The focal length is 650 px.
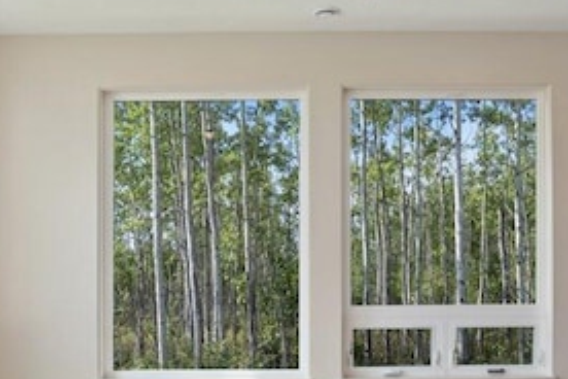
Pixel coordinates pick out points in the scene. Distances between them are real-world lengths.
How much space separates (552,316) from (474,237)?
74 cm

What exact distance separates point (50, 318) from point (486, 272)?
9.76 feet

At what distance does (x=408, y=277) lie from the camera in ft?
14.4

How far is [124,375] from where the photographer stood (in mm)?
4378

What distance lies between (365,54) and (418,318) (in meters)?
1.83

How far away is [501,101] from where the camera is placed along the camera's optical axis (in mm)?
4548

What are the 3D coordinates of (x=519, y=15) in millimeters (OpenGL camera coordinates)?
(1486, 1078, -4125)

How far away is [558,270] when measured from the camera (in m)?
4.26

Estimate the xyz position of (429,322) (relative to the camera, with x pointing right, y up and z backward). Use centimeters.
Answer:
(100, -92, -434)

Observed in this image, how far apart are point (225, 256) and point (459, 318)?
167 cm

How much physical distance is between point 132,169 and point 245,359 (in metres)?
1.53

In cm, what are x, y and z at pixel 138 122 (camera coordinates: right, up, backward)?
(-99, 44, -460)

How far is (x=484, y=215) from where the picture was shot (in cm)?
446

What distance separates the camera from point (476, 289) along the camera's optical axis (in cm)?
438

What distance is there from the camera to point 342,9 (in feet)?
13.3

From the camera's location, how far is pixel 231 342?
4.42 m

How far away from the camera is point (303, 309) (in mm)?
4361

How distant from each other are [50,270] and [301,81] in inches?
83.0
